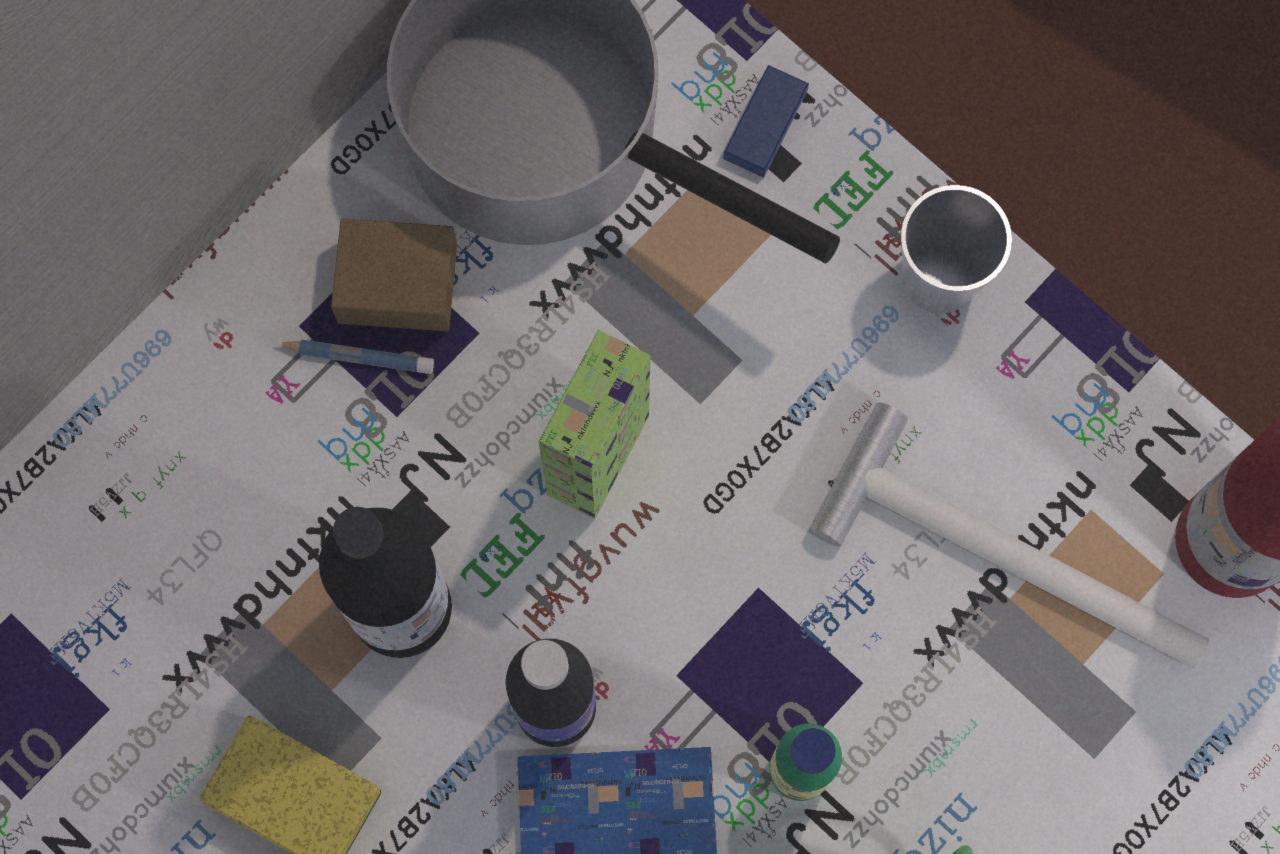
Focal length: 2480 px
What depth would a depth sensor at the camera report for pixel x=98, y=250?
1.7 m
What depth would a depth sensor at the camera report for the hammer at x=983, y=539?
1.8 m
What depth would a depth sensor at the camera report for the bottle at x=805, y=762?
1.7 m
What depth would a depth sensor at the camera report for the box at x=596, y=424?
1.7 m
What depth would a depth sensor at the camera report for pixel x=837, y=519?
1.8 m
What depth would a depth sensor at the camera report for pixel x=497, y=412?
1.9 m
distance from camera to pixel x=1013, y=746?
1.8 m
